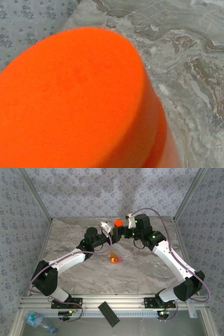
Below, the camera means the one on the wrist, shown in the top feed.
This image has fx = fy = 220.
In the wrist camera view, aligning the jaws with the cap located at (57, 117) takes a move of 2 cm left and 4 cm up.
